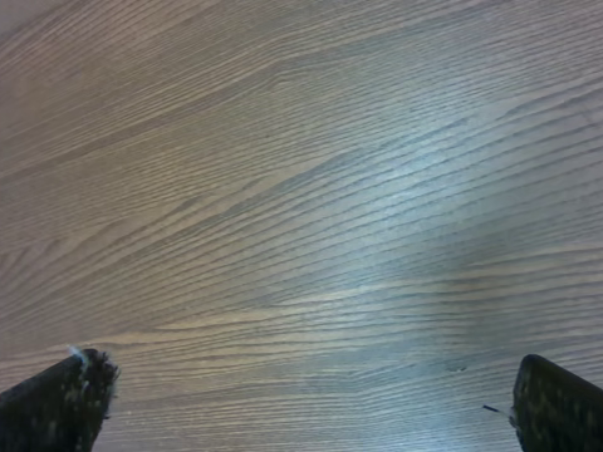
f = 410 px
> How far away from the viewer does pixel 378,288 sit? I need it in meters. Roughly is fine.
0.36 m
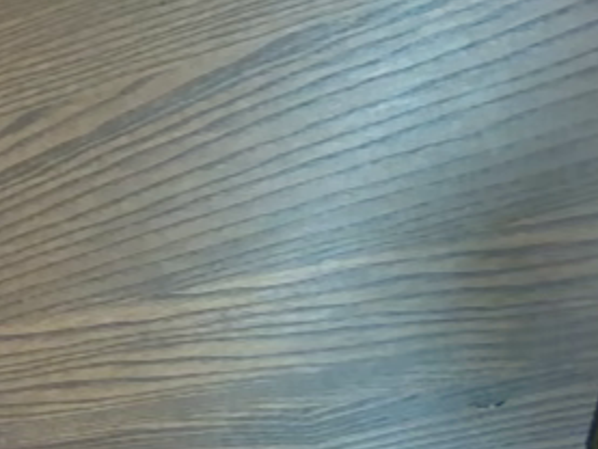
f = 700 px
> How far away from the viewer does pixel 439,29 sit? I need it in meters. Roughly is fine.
0.34 m
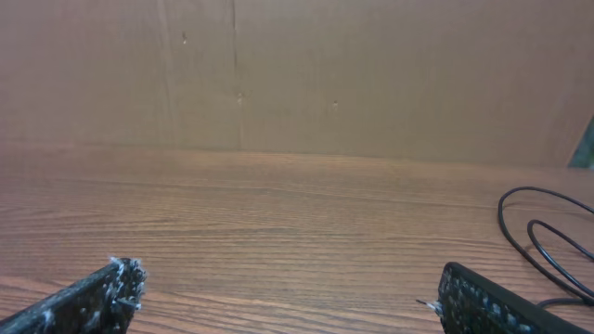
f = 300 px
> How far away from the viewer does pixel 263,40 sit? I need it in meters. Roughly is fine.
0.56 m
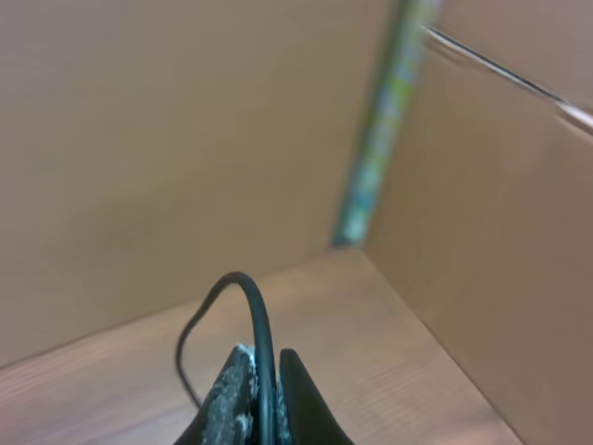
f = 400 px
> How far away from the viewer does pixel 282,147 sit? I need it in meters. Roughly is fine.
0.60 m
